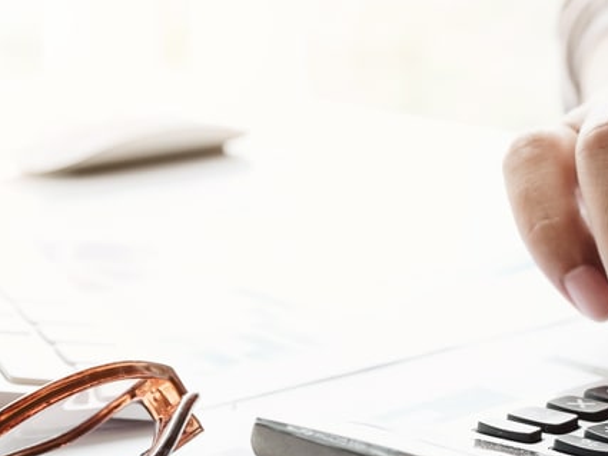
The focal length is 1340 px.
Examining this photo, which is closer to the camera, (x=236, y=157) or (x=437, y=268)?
(x=437, y=268)

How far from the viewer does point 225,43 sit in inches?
61.2

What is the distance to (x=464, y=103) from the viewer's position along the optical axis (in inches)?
124

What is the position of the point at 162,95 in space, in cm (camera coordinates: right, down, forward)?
(-11, -10, 104)

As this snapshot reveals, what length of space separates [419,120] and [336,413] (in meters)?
0.56

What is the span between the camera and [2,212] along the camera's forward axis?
705 mm

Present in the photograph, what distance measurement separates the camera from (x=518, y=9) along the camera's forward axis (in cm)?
301

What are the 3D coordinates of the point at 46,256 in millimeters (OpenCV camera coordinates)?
(-117, 13, 614)

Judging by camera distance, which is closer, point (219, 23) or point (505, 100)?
point (219, 23)

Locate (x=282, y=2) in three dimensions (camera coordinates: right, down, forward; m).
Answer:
(-0.02, -0.26, 1.57)

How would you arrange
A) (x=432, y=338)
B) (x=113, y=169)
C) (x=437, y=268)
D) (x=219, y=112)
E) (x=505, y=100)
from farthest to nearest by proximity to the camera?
(x=505, y=100), (x=219, y=112), (x=113, y=169), (x=437, y=268), (x=432, y=338)

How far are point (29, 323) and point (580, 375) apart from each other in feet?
0.63

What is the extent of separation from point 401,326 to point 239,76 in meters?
0.82

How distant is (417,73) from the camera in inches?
128

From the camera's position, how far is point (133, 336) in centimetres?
52

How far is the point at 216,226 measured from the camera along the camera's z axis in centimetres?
69

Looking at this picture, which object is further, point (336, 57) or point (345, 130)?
point (336, 57)

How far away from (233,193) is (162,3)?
71 cm

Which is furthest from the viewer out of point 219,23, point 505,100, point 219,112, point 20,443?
point 505,100

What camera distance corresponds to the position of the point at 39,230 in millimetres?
684

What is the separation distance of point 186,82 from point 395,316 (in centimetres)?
62

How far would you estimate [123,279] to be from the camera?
0.60 metres

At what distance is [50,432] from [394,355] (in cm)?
13
